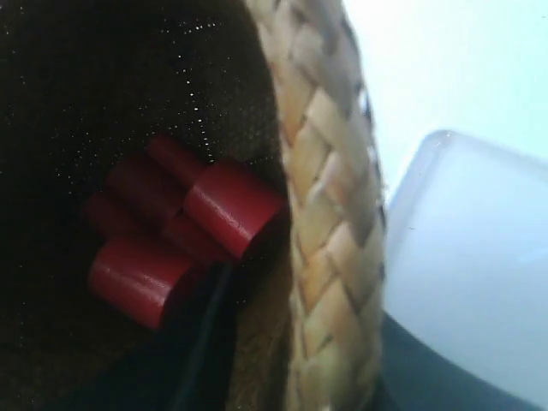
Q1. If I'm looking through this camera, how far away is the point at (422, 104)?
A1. 43.3 cm

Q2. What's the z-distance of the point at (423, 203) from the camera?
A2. 38.1 cm

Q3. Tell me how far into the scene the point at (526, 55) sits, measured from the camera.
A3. 45.2 cm

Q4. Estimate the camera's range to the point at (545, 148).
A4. 39.6 cm

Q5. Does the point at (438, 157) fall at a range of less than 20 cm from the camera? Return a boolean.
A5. False

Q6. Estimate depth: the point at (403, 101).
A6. 43.7 cm

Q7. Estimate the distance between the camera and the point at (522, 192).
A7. 37.8 cm

